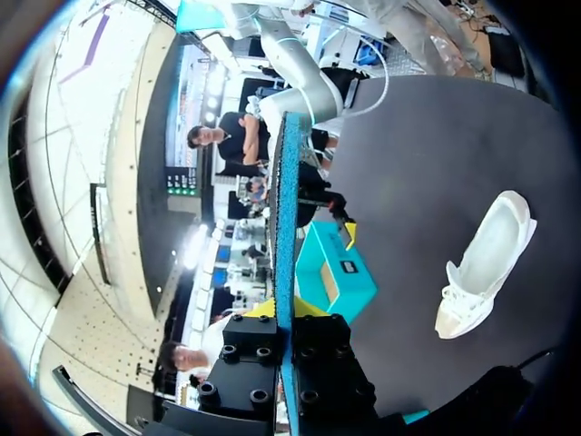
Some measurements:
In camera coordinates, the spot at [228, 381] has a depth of 5 centimeters.
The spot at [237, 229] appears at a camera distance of 680 centimeters.
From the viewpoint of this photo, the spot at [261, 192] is 386 centimeters away.
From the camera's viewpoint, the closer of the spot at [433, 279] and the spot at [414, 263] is the spot at [433, 279].
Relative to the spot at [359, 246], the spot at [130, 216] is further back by 365 centimeters.
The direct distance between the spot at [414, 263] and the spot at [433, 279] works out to 7 centimeters.
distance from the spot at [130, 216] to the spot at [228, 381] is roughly 637 centimeters
